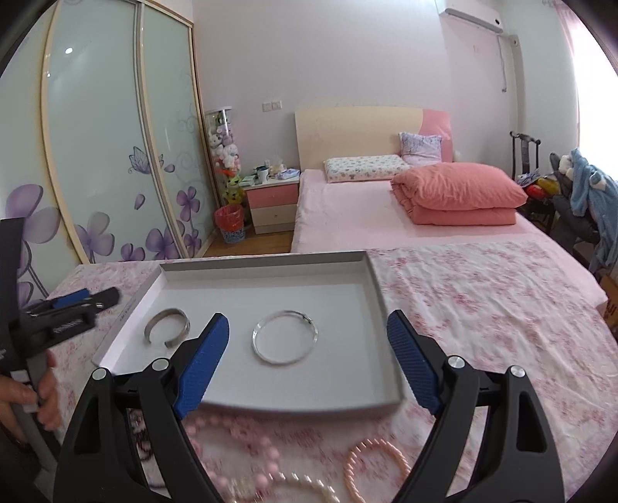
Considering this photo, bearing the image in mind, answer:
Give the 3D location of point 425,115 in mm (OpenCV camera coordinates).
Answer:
(1071, -1249, 1745)

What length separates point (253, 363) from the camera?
214 mm

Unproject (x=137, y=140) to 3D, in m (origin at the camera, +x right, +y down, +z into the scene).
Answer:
(-1.067, -0.687, 1.081)

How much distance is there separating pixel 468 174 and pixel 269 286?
115.7cm

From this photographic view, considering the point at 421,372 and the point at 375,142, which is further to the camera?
the point at 375,142

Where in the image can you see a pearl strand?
(309,483)

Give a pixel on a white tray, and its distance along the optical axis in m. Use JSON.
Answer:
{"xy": [270, 260], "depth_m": 0.324}

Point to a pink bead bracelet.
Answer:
[376,441]

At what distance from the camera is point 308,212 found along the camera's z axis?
1303 millimetres

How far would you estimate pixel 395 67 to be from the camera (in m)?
1.58

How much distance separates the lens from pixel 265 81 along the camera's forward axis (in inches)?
67.35

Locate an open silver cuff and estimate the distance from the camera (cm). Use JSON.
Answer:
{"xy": [166, 312], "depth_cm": 27.4}

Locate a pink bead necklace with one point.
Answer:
(240, 425)

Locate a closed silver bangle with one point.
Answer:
(286, 315)

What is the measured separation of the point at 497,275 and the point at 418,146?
6.227 ft

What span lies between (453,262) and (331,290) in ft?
0.64

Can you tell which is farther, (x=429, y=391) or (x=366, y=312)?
(x=366, y=312)

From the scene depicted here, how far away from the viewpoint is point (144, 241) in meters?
1.21

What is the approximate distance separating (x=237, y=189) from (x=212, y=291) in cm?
185.9

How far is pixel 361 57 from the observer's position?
1564 mm

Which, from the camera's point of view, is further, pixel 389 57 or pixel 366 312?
pixel 389 57

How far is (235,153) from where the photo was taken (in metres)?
1.92

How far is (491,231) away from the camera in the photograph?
0.93 metres
